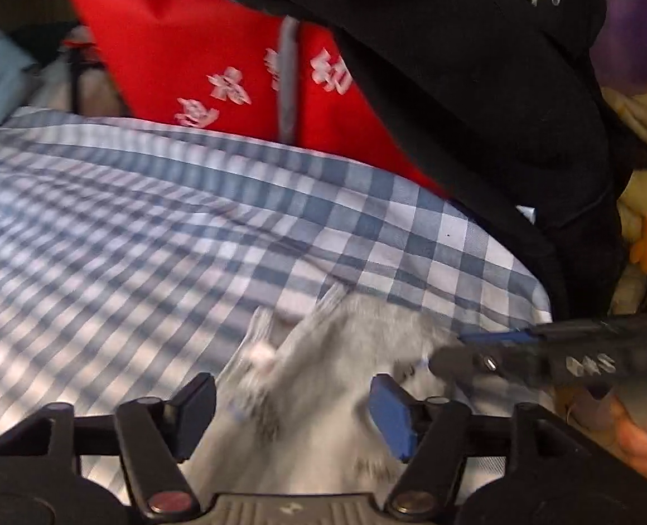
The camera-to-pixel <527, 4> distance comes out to 31.3 centimetres.
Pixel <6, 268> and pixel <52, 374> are 14.1 centimetres apart.
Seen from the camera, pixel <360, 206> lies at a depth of 39.8 centimetres.
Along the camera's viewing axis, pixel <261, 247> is 33.1 centimetres out.
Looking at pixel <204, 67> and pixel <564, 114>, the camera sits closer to pixel <564, 114>.
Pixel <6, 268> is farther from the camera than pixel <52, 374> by 6.9 centimetres.
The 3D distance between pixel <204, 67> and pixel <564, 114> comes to 36.3 centimetres.
